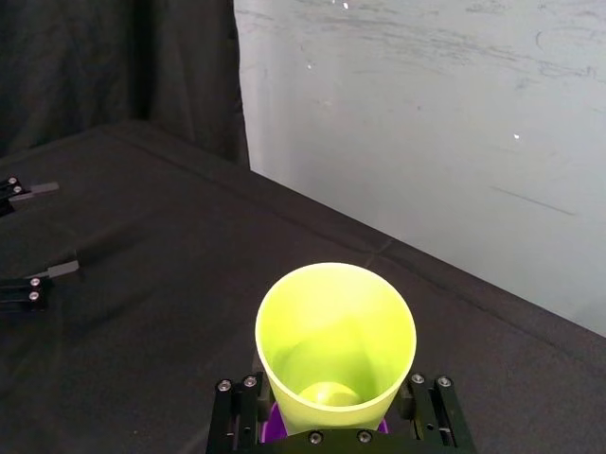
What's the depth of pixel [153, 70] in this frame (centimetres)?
About 73.4 centimetres.
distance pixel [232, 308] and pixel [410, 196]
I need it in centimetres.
About 46.8 centimetres.
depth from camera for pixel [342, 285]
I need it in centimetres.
About 16.5 centimetres.
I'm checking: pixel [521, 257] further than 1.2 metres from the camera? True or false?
False.
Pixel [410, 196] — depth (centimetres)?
About 71.2 centimetres.
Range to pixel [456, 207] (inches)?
About 25.7 inches.
